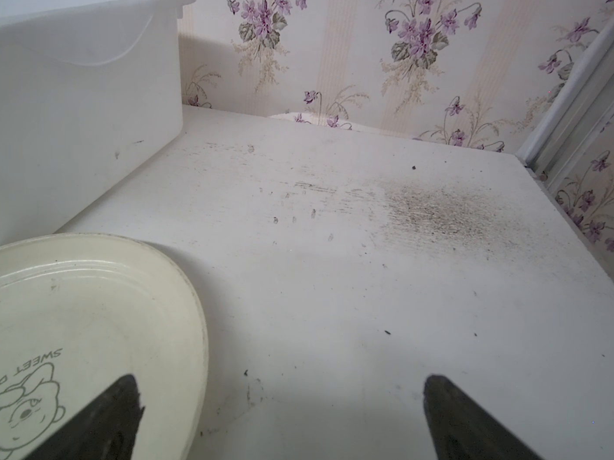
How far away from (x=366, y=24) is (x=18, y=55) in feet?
1.307

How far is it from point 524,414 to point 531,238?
0.175 metres

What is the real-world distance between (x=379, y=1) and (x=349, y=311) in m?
0.386

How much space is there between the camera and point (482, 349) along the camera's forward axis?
216mm

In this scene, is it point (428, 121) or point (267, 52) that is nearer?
point (267, 52)

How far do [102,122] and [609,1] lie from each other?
1.829ft

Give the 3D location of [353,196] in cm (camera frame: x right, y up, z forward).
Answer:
(4.8, 3.4, 32.2)

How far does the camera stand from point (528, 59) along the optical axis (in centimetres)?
41.5

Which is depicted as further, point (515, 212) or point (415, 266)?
point (515, 212)

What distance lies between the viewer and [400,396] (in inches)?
7.27

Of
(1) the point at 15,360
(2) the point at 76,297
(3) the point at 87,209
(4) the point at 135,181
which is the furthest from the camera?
(4) the point at 135,181

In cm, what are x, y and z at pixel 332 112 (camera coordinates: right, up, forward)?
(3.9, 17.8, 47.8)

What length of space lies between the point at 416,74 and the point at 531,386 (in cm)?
38.4

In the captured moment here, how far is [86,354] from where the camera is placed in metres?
0.169

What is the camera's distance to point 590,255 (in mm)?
304

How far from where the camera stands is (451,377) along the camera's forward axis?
0.650 ft

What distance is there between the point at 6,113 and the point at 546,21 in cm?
55.3

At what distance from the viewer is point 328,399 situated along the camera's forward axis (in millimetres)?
176

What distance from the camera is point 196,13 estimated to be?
417 mm

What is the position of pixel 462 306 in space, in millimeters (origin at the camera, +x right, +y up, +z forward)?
(116, -54, 239)

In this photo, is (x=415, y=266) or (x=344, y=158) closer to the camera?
(x=415, y=266)

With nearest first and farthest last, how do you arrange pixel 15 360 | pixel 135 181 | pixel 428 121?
pixel 15 360
pixel 135 181
pixel 428 121

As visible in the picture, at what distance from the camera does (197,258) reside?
23.2 cm
